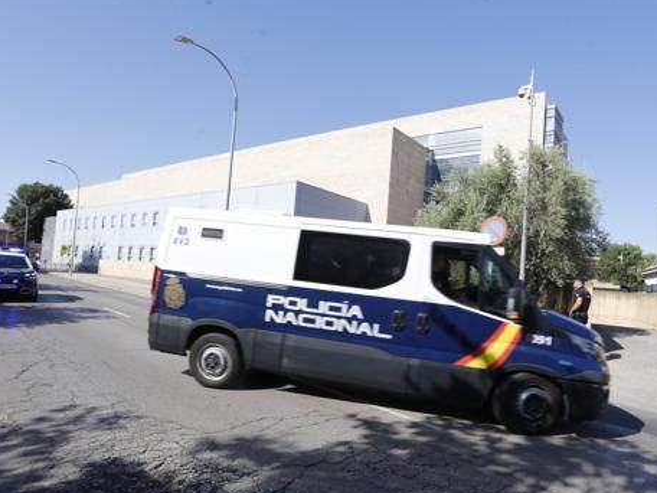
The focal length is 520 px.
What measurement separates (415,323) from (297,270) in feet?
4.99

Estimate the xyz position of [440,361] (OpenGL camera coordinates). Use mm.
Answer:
(1233, -1264, -5730)

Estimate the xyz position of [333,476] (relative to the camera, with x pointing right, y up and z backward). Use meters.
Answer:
(0.04, -1.78, -4.03)

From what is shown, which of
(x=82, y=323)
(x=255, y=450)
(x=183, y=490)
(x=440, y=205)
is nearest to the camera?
(x=183, y=490)

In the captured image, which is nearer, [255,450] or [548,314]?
[255,450]

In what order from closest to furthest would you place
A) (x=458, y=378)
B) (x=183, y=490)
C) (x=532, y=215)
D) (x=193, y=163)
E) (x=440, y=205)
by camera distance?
(x=183, y=490)
(x=458, y=378)
(x=532, y=215)
(x=440, y=205)
(x=193, y=163)

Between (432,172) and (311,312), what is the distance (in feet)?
138

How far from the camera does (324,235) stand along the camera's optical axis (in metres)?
6.23

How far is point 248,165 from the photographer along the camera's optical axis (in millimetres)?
50869

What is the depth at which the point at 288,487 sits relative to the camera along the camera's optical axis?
3.76m

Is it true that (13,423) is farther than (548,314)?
No

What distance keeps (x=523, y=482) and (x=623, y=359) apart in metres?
10.1

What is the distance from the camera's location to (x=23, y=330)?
33.8 ft

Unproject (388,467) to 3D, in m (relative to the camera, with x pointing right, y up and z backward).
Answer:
(0.49, -1.83, -4.29)

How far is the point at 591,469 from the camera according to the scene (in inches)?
183

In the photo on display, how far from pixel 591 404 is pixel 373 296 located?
2.57 metres

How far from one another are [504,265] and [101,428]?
4.42 m

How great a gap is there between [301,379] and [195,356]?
143 centimetres

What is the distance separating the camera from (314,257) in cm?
623

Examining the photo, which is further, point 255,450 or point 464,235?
point 464,235

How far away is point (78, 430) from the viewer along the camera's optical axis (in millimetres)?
4690

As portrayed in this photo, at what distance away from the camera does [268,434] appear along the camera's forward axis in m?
4.89

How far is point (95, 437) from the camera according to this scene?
4525 millimetres
